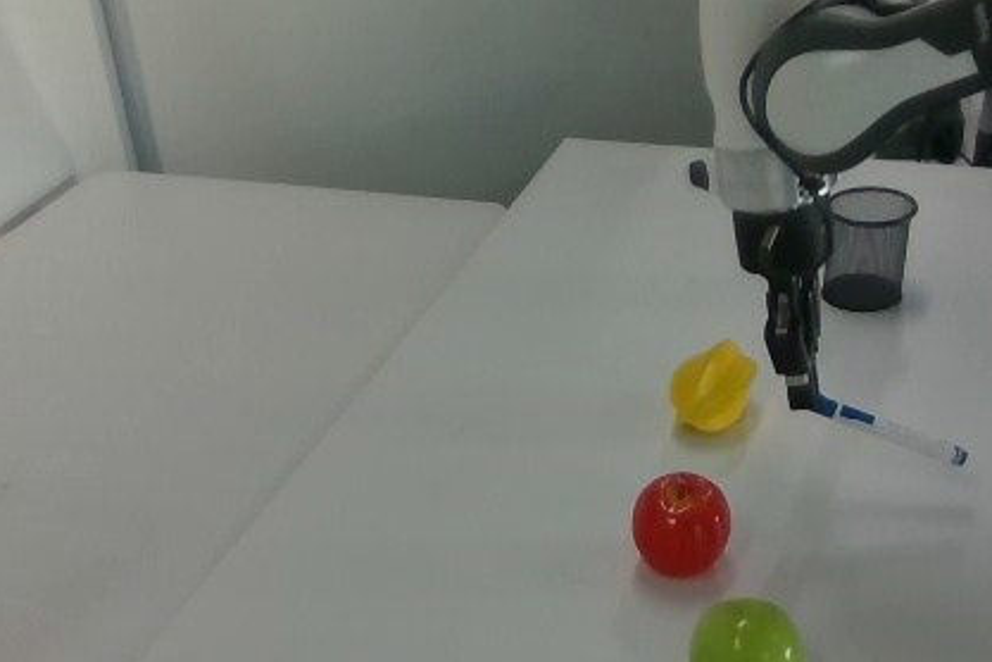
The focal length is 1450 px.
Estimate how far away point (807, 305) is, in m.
1.142
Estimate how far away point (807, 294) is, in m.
1.138
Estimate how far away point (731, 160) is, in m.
1.082
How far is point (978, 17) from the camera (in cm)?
87.1
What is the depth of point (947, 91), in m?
0.900
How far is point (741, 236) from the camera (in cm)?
112.4
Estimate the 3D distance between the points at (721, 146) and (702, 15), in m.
0.096
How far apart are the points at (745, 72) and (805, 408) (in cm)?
28.7
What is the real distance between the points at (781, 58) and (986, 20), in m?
0.128
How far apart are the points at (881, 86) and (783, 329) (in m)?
0.238
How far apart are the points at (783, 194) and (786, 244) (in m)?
0.042
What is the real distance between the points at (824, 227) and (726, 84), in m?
0.137
